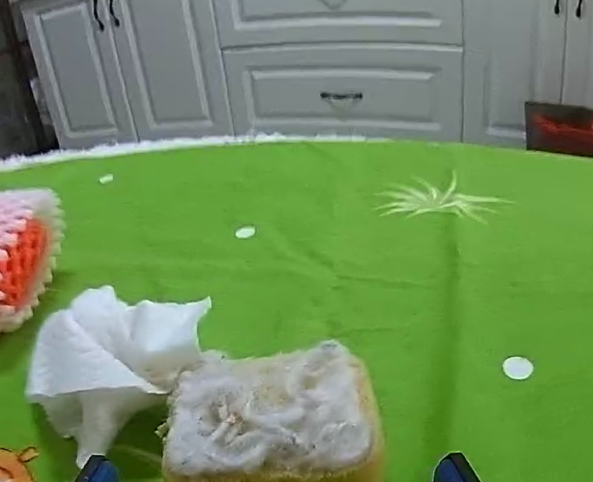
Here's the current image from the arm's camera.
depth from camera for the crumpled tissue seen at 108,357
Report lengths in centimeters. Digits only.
16.1
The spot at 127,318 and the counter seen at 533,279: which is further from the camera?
counter seen at 533,279
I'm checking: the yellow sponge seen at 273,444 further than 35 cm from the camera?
no
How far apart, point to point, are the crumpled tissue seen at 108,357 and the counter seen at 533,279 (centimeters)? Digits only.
18.6
